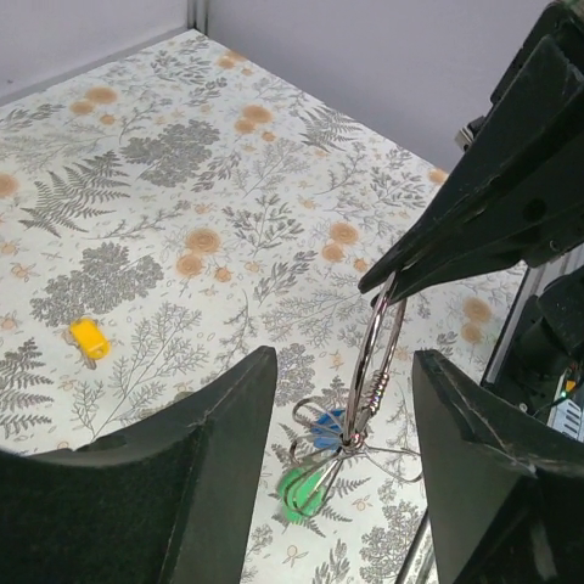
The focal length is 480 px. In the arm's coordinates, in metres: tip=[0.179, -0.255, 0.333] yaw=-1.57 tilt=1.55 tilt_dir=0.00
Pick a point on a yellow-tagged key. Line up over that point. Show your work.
Yellow-tagged key: at (84, 329)
Where the gripper would land: (245, 554)
Error right in the picture ≈ -0.184 m
Error up in the picture ≈ 0.186 m
Picture right, in the arm's axes = (cos(yaw), sin(yaw)) = (cos(-1.57), sin(-1.57)) = (0.001, -1.000)
Picture up, in the arm's axes = (-sin(yaw), cos(yaw)) = (1.000, 0.001)
Move = error right × picture right + error up × picture up = -0.184 × (0.001, -1.000) + 0.186 × (1.000, 0.001) = (0.186, 0.184) m
New position = tip + move = (0.179, -0.255) + (0.186, 0.184) = (0.365, -0.071) m
Distance to move = √(0.186² + 0.184²) = 0.262 m
Lined up to begin with (within 0.02 m)? 0.262 ≥ 0.02, so no
